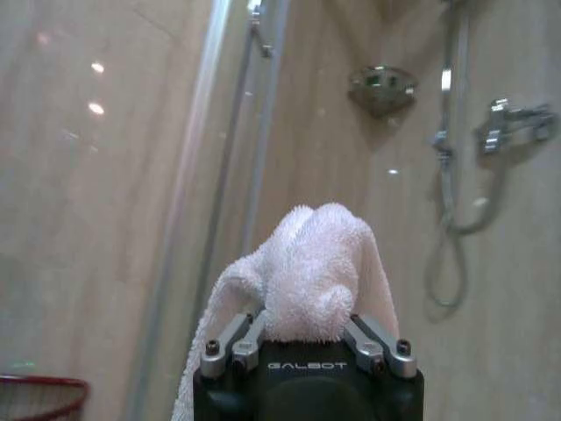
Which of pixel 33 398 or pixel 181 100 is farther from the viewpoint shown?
pixel 181 100

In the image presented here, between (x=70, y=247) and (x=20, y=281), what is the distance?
0.10m

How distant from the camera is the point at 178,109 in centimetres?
78.7

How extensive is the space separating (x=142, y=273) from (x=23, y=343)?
24.7 centimetres

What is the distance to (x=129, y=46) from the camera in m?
0.73

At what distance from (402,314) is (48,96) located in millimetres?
1037

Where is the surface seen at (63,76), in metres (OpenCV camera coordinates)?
(-0.518, -0.243, 0.658)

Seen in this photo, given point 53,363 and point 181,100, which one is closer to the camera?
point 53,363

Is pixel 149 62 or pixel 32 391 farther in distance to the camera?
pixel 149 62

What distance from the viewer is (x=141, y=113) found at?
2.431ft

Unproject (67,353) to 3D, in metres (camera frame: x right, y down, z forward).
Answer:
(-0.486, 0.233, 0.629)

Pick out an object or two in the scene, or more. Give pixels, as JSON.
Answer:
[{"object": "round chrome fitting", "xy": [382, 88]}, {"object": "mixer tap", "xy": [516, 122]}]

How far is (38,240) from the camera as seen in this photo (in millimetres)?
623

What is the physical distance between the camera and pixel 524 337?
659 millimetres

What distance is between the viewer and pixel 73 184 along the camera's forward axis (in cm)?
65.8

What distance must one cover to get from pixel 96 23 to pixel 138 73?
0.12 meters

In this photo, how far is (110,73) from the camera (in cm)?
70.3

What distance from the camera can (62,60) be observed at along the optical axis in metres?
0.66
